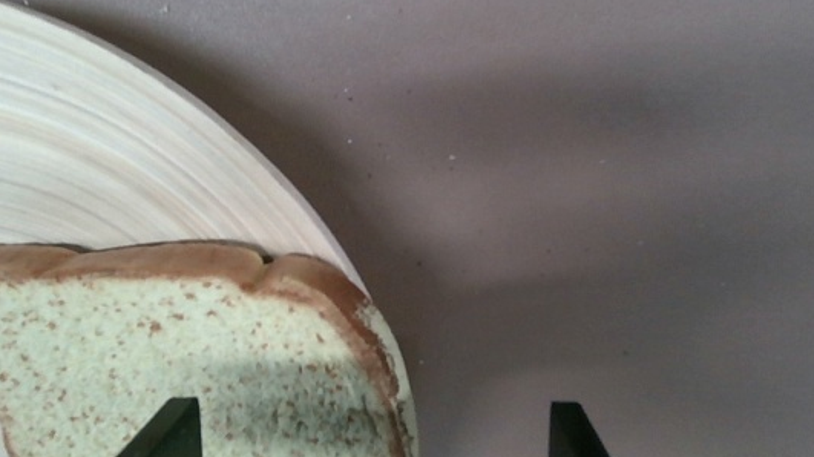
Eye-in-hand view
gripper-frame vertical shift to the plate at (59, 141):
up 7.5 cm
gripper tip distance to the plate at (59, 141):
11.9 cm
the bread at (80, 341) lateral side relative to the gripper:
left
